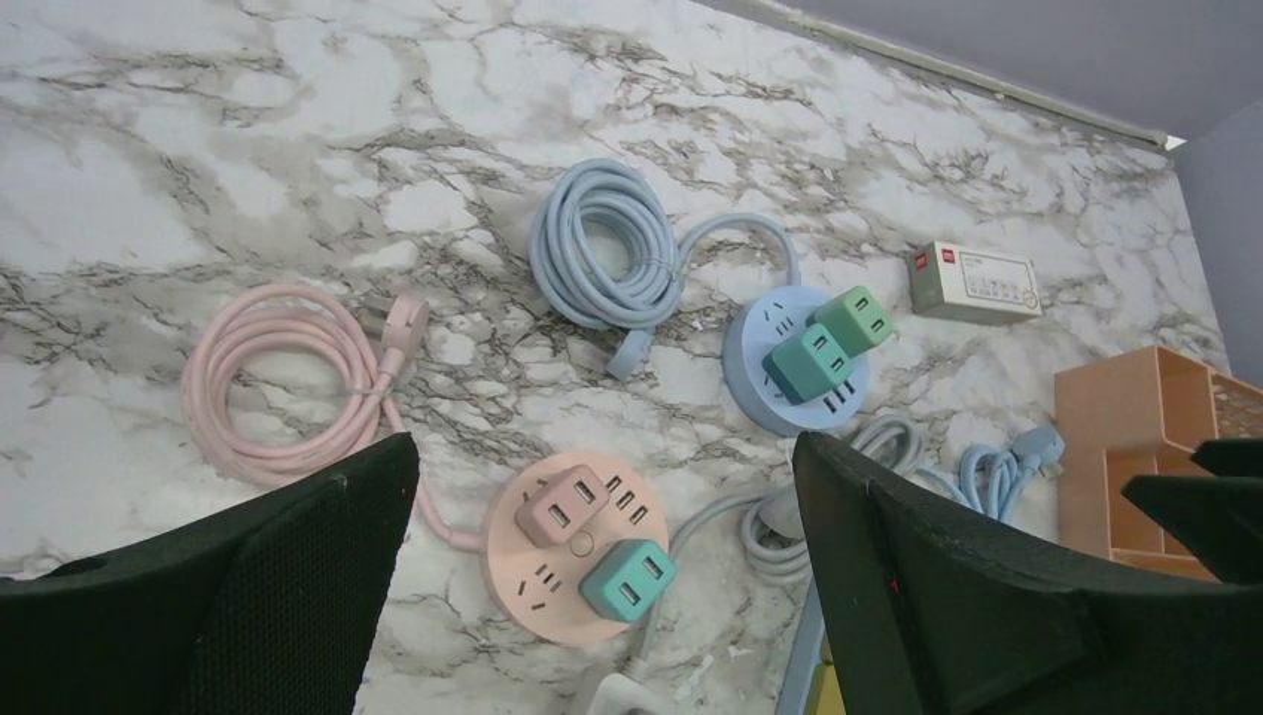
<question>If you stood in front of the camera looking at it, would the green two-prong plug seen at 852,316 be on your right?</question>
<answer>No</answer>
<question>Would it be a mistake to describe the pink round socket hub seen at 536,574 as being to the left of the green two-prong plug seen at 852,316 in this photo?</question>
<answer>No</answer>
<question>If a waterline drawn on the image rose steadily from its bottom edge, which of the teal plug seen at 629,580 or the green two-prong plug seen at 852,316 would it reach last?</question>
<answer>The green two-prong plug</answer>
